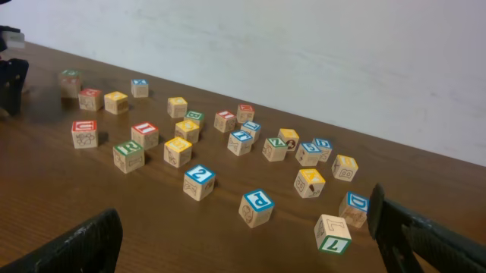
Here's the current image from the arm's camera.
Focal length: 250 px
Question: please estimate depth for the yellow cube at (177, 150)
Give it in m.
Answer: 0.353 m

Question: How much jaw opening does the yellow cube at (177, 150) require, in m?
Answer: 0.042 m

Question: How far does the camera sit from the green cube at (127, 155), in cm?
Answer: 32.4 cm

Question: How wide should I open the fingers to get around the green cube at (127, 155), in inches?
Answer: 1.8 in

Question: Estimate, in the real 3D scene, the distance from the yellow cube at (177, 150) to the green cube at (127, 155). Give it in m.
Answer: 0.065 m

